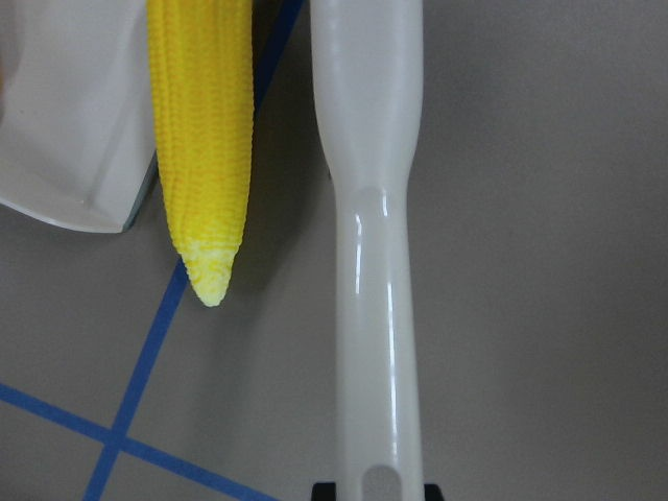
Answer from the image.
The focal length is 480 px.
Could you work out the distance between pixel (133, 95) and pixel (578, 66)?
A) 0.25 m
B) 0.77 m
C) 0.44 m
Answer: A
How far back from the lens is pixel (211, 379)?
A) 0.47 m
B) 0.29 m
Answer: B
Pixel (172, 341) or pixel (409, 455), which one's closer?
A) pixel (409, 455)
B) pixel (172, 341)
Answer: A
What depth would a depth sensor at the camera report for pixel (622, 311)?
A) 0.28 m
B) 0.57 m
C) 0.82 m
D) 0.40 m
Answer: A
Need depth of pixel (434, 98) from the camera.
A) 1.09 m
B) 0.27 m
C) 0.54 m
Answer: B
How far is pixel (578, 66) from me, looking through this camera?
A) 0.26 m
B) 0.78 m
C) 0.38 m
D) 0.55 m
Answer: A
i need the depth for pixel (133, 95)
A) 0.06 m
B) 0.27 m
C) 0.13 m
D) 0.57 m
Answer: B
